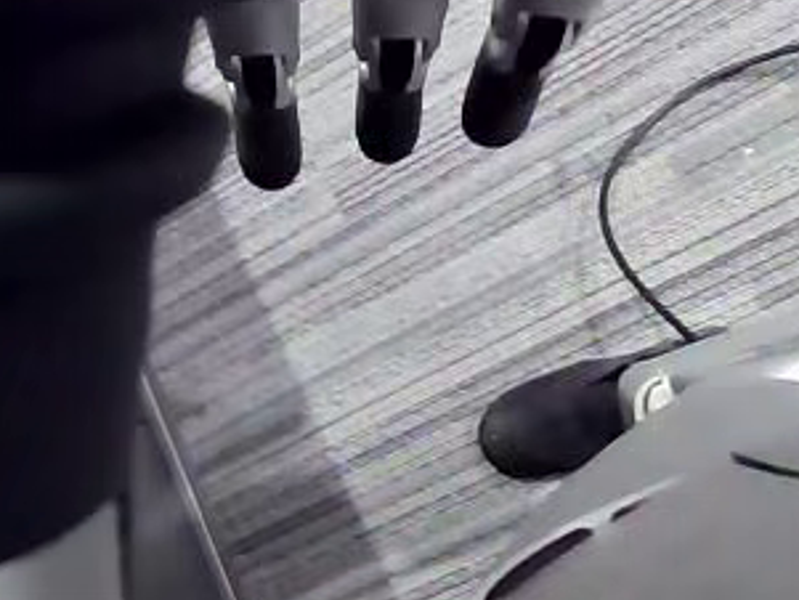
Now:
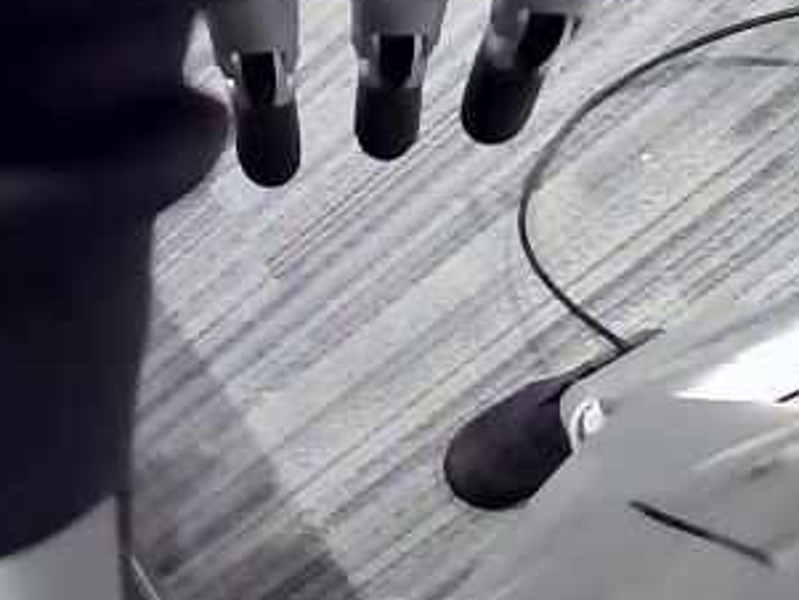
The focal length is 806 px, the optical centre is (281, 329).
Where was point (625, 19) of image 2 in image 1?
[754, 4]
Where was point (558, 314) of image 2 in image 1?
[625, 296]
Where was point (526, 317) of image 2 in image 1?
[591, 293]
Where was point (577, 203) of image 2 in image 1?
[667, 186]
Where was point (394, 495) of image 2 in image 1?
[422, 447]
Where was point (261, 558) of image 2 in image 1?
[277, 486]
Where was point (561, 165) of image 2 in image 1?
[657, 145]
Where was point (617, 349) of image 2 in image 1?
[681, 339]
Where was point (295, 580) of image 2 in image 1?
[309, 512]
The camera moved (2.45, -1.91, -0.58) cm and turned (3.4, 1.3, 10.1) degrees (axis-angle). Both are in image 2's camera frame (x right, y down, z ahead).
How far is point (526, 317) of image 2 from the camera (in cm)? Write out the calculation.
Same point in image 1: (591, 293)
Lens distortion: small
Corrected for the turn = (591, 293) rotated by (-3.4, -1.3, -10.1) degrees = (563, 289)
Shift in x = 563 − 526 = 37 px
Pixels from centre = 563 − 281 = 282 px
Depth = (focal length × move right − pixels from centre × move ahead) / shift = (806 × 2.45 − 282 × (-0.58)) / 37 = (1974.7 − (-163.56)) / 37 = 2138.26 / 37 = 57.8 cm
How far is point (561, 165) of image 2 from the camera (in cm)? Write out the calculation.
Same point in image 1: (657, 145)
Lens distortion: small
Corrected for the turn = (657, 145) rotated by (-3.4, -1.3, -10.1) degrees = (597, 136)
Shift in x = 597 − 561 = 36 px
Pixels from centre = 597 − 281 = 316 px
Depth = (focal length × move right − pixels from centre × move ahead) / shift = (806 × 2.45 − 316 × (-0.58)) / 36 = (1974.7 − (-183.28)) / 36 = 2157.98 / 36 = 59.9 cm
